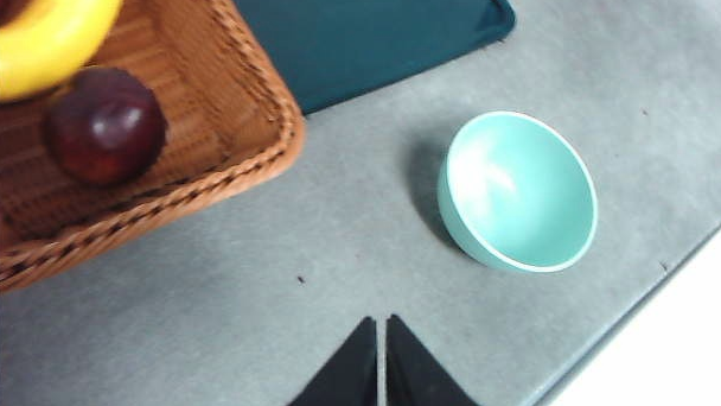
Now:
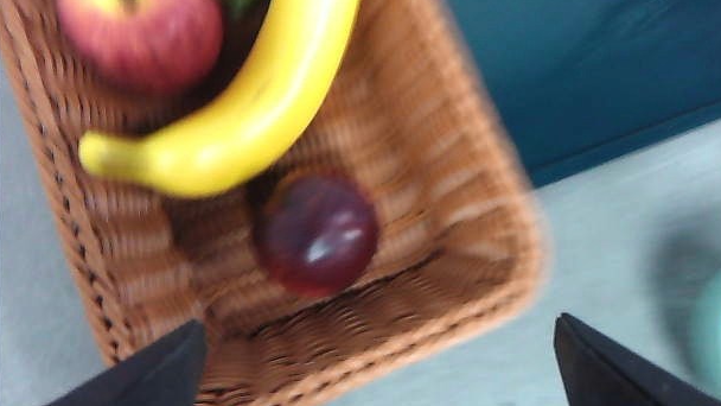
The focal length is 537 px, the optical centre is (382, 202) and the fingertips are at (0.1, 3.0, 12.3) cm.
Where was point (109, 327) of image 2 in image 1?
out of view
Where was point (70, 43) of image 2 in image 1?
out of view
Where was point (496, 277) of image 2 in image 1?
[269, 143]
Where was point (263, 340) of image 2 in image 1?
[62, 230]
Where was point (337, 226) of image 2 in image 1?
[120, 101]
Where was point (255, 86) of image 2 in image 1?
[40, 8]
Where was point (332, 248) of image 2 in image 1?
[116, 120]
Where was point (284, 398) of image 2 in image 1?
[78, 239]
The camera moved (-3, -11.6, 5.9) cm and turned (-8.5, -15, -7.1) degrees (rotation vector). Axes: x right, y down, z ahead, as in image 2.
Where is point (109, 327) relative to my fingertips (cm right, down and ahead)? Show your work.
Same point in image 1: out of view, so can't triangulate
Estimated depth: about 22.3 cm
Right of the camera: about -11.2 cm
Down from the camera: about 5.1 cm
From the fingertips = (right, down, depth) - fingertips = (-11.2, 5.1, 22.3) - (0.1, 3.0, 12.3) = (-11.3, 2.1, 10.0) cm
Between the fingers? no
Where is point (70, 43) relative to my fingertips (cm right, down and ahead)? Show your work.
Same point in image 1: out of view, so can't triangulate
Estimated depth: about 23.9 cm
Right of the camera = (x - centre x) * depth / focal length = (70 - 382) * 23.9 / 537 = -13.9 cm
Down from the camera = (y - centre y) * depth / focal length = (43 - 202) * 23.9 / 537 = -7.1 cm
From the fingertips = (right, down, depth) - fingertips = (-13.9, -7.1, 23.9) - (0.1, 3.0, 12.3) = (-14.0, -10.1, 11.6) cm
Between the fingers? no
